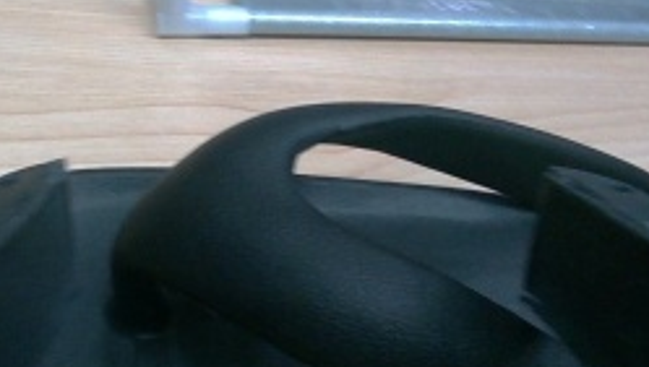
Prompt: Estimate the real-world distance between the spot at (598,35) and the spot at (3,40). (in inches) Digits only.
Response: 10

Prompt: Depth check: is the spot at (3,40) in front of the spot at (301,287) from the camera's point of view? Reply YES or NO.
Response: NO

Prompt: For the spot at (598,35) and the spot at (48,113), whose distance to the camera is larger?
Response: spot at (598,35)

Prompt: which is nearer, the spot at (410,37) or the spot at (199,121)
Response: spot at (199,121)

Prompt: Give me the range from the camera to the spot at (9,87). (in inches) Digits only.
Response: 7

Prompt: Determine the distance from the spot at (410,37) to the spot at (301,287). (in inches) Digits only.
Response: 7

